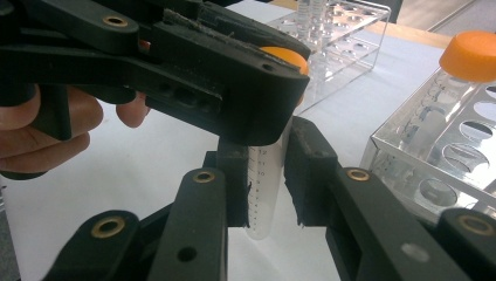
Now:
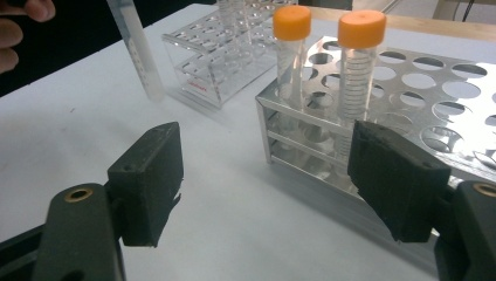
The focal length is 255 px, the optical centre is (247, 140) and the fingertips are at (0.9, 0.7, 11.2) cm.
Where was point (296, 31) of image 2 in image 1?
[488, 69]
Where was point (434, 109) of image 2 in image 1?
out of view
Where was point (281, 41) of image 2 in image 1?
[451, 79]
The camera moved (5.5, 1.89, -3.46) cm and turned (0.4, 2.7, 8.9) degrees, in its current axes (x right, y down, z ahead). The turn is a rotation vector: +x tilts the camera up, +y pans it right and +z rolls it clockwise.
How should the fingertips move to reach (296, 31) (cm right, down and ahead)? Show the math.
Match in image 1: (488, 69)
Lens distortion: small
Corrected for the turn = (488, 69) rotated by (-0.4, -2.7, -8.9) degrees = (453, 40)
Disparity in x = 453 - 296 = 157 px
Pixels from centre = 453 - 247 = 206 px
Depth = (focal length * move right - pixels from centre * move ahead) / disparity = (255 * 5.5 - 206 * (-3.46)) / 157 = (1402.5 - (-712.76)) / 157 = 2115.26 / 157 = 13.5 cm
Right of the camera = (x - centre x) * depth / focal length = (296 - 247) * 13.5 / 255 = 2.6 cm
Down from the camera = (y - centre y) * depth / focal length = (31 - 140) * 13.5 / 255 = -5.8 cm
From the fingertips = (right, down, depth) - fingertips = (2.6, -5.8, 13.5) - (0.9, 0.7, 11.2) = (1.7, -6.5, 2.3) cm
Is that point where the fingertips would close? no
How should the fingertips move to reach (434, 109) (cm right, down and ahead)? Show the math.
Match in image 1: out of view, so can't triangulate
Estimated depth ~ 14.3 cm
Right of the camera = (x - centre x) * depth / focal length = (434 - 247) * 14.3 / 255 = 10.5 cm
Down from the camera = (y - centre y) * depth / focal length = (109 - 140) * 14.3 / 255 = -1.7 cm
From the fingertips = (right, down, depth) - fingertips = (10.5, -1.7, 14.3) - (0.9, 0.7, 11.2) = (9.6, -2.4, 3.1) cm
Is that point where the fingertips would close? no
